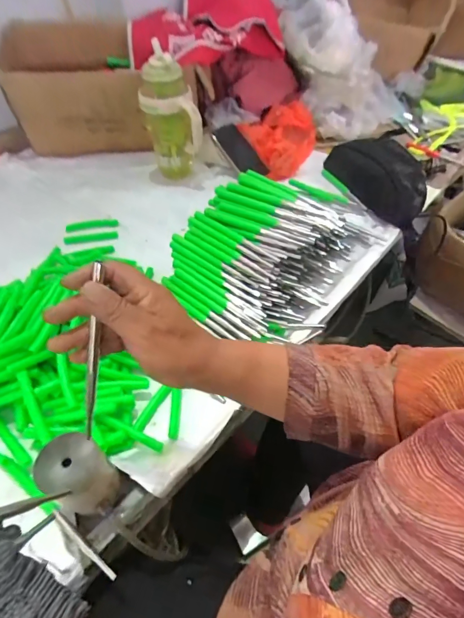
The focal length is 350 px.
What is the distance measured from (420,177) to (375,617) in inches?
36.54

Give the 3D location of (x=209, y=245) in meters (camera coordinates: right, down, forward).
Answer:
(-0.036, -0.103, 0.575)

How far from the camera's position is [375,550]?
23.2 centimetres

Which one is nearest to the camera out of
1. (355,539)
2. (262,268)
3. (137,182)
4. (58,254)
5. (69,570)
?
(355,539)

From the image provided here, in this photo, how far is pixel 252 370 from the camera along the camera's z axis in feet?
1.001

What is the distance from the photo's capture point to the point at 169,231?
0.737 m

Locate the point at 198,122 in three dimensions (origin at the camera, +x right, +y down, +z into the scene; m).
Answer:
(-0.068, -0.379, 0.717)

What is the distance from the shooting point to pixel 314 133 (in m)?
0.967

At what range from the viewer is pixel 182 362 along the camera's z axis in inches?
11.09

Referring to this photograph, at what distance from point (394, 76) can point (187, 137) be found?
0.797m

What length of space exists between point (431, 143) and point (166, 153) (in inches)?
27.03

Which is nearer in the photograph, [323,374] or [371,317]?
[323,374]

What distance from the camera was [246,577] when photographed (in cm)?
42.8

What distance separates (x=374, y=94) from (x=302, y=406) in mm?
998

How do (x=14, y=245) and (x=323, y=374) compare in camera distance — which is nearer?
(x=323, y=374)

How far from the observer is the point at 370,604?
0.203 m

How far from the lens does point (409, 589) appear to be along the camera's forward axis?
0.200m

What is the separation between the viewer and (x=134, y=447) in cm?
47.4

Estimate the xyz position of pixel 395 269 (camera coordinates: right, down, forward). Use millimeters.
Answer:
(530, -129, 1145)

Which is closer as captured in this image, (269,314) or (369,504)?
(369,504)

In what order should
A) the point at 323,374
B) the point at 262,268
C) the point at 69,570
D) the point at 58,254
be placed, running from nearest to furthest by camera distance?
the point at 323,374 < the point at 69,570 < the point at 262,268 < the point at 58,254

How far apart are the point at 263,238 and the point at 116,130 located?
0.518 m

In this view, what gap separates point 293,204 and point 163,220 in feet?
1.018
